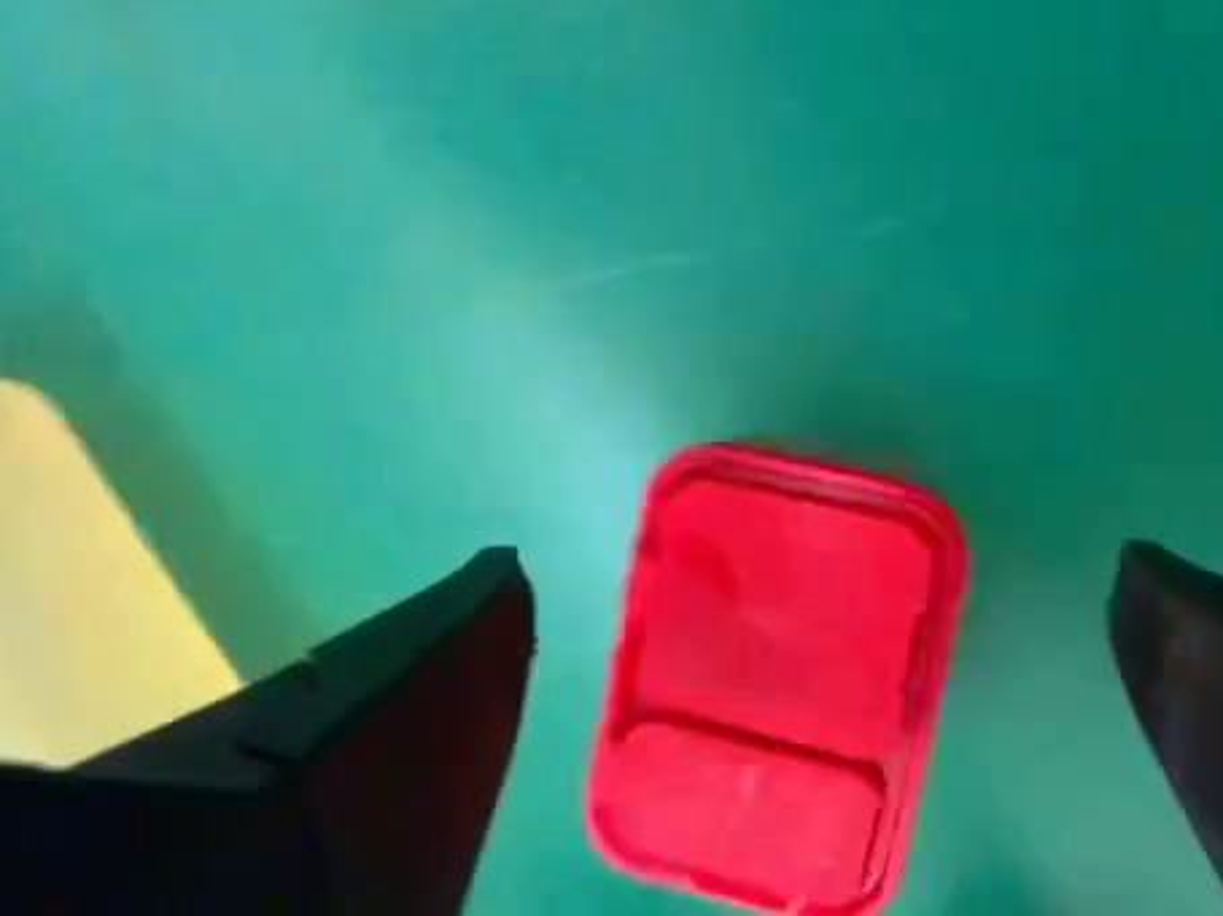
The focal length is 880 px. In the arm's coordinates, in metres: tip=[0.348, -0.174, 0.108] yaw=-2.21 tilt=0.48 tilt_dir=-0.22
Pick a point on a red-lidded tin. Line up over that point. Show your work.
Red-lidded tin: at (777, 674)
Going straight down, the gripper lands at: (834, 584)
Error right in the image ~ -0.008 m
Error up in the image ~ -0.014 m
Image right, in the arm's axes = (cos(yaw), sin(yaw)) = (cos(-2.21), sin(-2.21)) = (-0.597, -0.803)
Image up, in the arm's axes = (-sin(yaw), cos(yaw)) = (0.803, -0.597)
Move = error right * image right + error up * image up = -0.008 * (-0.597, -0.803) + (-0.014) * (0.803, -0.597) = (-0.006, 0.015) m
New position = tip + move = (0.348, -0.174) + (-0.006, 0.015) = (0.342, -0.159) m
Length of the move = sqrt((-0.006)**2 + 0.015**2) = 0.016 m
Lined up to begin with (within 0.02 m)? 0.016 < 0.02, so yes
